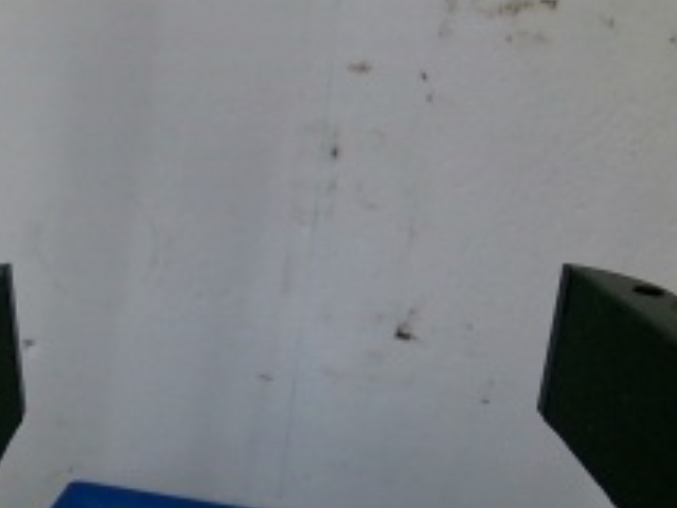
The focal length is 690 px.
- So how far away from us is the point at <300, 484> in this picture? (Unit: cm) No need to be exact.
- Around 29 cm.
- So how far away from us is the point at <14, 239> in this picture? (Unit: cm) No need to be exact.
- Around 27 cm.
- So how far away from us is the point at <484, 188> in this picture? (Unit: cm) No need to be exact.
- Around 27 cm.
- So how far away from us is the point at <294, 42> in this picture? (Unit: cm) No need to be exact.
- Around 26 cm.
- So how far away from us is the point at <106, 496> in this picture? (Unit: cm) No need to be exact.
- Around 27 cm.
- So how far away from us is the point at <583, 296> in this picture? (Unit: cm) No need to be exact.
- Around 10 cm.
